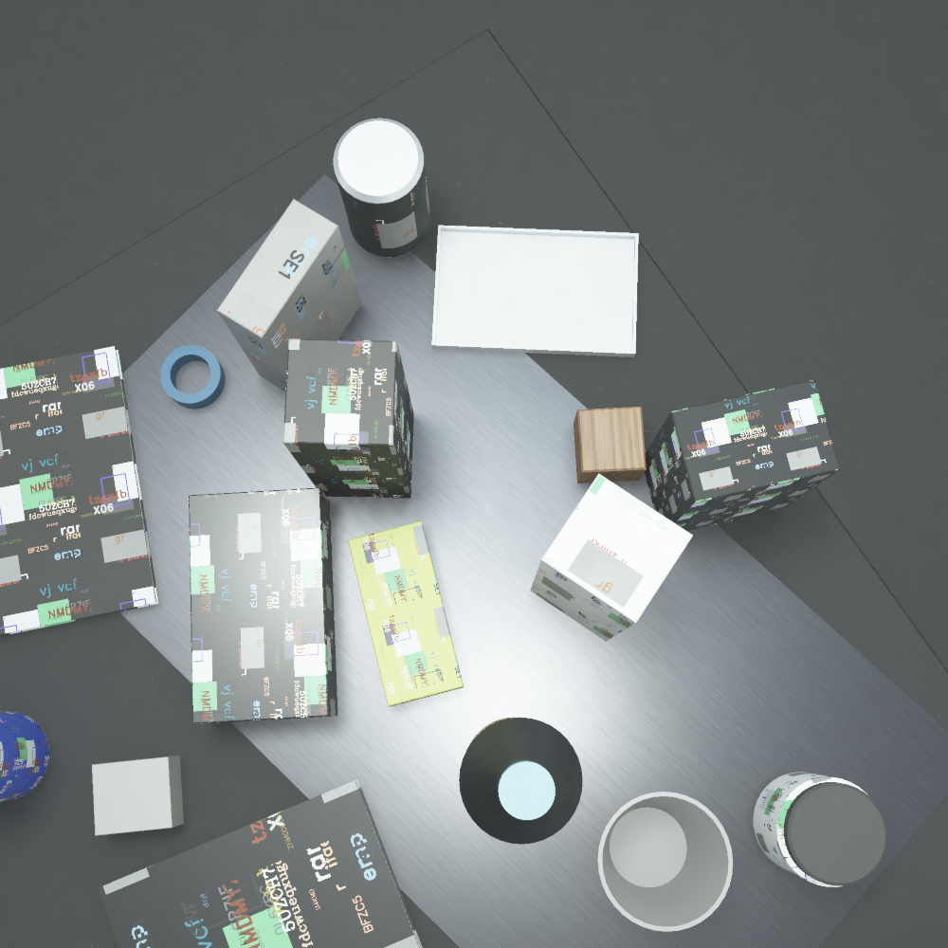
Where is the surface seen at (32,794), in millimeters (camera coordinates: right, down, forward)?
(-333, 242, 983)

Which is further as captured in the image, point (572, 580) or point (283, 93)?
point (283, 93)

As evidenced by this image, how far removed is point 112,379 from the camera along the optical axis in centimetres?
102.9

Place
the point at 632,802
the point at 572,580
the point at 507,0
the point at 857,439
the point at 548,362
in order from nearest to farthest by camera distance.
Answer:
the point at 572,580 → the point at 632,802 → the point at 548,362 → the point at 857,439 → the point at 507,0

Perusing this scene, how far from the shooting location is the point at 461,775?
798mm

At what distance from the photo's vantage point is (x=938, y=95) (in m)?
1.743

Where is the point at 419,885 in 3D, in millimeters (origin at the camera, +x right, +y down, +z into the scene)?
(-41, 306, 968)

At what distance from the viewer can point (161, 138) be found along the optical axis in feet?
5.712

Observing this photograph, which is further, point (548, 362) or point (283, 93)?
point (283, 93)

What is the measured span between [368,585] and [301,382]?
8.32 inches

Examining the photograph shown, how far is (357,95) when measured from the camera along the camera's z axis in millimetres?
1750

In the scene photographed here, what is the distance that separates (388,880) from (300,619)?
20.0cm

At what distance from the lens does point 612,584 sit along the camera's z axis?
0.804 m

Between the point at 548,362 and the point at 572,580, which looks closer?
the point at 572,580

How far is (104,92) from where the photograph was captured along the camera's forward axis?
5.754 ft

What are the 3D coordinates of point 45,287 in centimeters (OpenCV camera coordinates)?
(-56.0, -24.4, 170.4)

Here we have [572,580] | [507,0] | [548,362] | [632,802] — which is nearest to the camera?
[572,580]

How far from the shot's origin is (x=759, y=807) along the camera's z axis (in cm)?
95.5

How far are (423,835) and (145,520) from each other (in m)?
0.323

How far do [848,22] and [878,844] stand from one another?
1263 millimetres

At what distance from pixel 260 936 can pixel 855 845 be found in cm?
42.3

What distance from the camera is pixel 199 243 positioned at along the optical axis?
1.062m

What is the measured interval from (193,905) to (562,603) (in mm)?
345
